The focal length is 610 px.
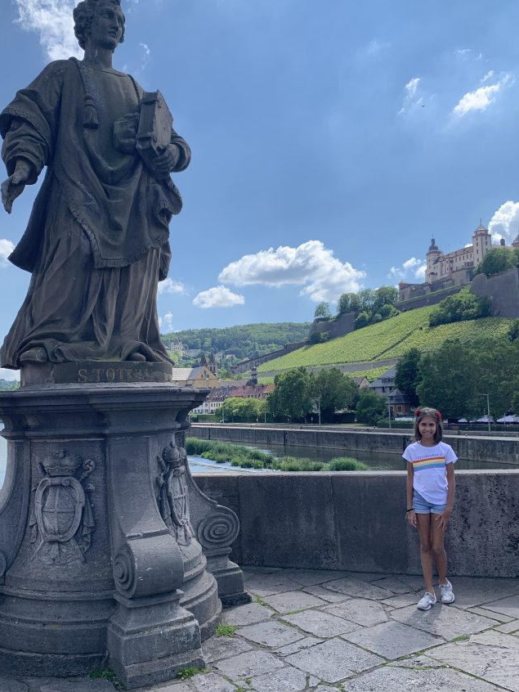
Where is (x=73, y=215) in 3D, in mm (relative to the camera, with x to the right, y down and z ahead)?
(-1210, -845, 3978)

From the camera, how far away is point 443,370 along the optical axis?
50531mm

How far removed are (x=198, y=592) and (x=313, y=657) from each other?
2.62ft

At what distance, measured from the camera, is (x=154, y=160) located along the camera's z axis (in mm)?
4212

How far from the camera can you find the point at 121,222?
4055mm

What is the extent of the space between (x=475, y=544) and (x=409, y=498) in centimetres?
101

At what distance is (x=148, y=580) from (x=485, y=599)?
245 cm

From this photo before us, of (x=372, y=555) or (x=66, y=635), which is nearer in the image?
(x=66, y=635)

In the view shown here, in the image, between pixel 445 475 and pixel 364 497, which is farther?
pixel 364 497

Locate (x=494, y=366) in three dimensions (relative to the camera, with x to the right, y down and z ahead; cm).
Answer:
(1866, 161, 4936)

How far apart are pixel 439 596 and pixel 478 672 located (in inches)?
49.4

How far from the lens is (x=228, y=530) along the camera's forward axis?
4297 millimetres

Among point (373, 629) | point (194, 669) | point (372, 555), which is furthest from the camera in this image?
point (372, 555)

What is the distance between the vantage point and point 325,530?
16.8ft

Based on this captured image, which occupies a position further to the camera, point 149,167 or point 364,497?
point 364,497

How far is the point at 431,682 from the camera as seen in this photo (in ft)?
9.77

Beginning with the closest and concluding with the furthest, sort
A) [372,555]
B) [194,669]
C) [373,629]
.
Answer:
[194,669] → [373,629] → [372,555]

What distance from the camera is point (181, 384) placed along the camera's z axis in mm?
4095

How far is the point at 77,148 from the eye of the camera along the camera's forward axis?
4.06 metres

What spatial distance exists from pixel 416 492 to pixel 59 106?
11.7 ft

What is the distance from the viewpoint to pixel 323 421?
70.6 m

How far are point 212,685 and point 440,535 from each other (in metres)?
1.92

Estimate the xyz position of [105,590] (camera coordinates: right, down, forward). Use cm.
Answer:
(-88, 138, 341)
